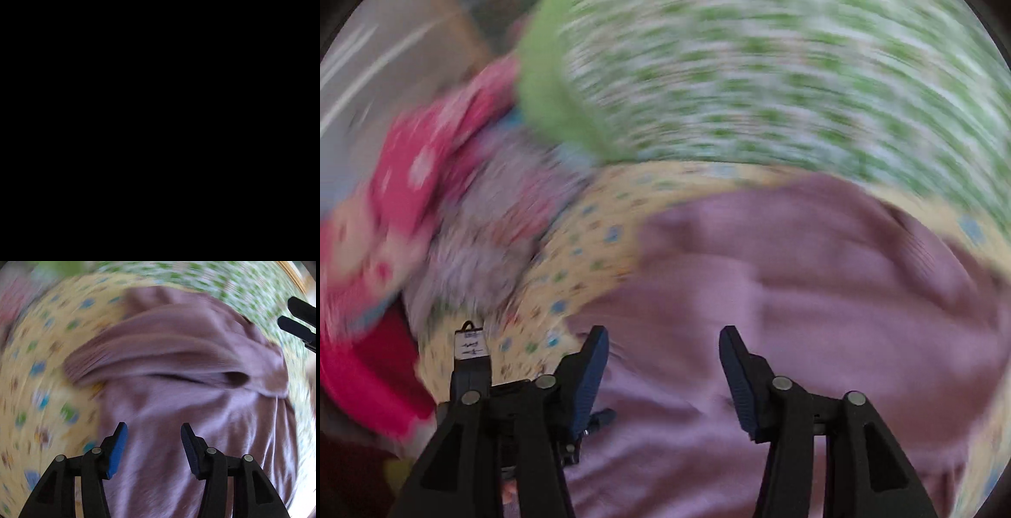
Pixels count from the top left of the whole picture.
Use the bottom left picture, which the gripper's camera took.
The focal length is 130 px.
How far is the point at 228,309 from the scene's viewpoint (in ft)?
0.898

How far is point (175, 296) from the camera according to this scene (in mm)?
227

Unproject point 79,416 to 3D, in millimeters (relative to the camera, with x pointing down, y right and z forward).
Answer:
(34, -99, 142)

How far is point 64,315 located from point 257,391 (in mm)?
426

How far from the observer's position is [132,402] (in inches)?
5.97

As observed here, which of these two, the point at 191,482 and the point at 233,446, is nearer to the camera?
the point at 191,482

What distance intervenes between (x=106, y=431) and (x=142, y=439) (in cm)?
4.3

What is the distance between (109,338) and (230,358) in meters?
0.158

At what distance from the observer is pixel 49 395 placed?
13.8 centimetres

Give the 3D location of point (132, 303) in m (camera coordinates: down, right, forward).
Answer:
(-0.167, -0.049, 0.212)

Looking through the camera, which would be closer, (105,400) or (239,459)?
(239,459)

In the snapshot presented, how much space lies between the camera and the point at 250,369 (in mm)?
231

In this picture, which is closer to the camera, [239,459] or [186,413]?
[239,459]

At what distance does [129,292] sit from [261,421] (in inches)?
14.88

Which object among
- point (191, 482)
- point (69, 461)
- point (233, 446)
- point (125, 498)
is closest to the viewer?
point (69, 461)

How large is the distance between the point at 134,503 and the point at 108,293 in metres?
0.367

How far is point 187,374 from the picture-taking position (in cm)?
16.5

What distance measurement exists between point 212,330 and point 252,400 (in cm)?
15.7

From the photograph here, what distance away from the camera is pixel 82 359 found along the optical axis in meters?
0.139

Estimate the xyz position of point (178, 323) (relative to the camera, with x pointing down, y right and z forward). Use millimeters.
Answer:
(-89, 29, 161)

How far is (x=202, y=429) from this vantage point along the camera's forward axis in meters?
0.158

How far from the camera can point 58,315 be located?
177 mm

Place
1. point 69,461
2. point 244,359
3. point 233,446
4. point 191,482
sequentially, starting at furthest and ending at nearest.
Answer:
1. point 244,359
2. point 233,446
3. point 191,482
4. point 69,461
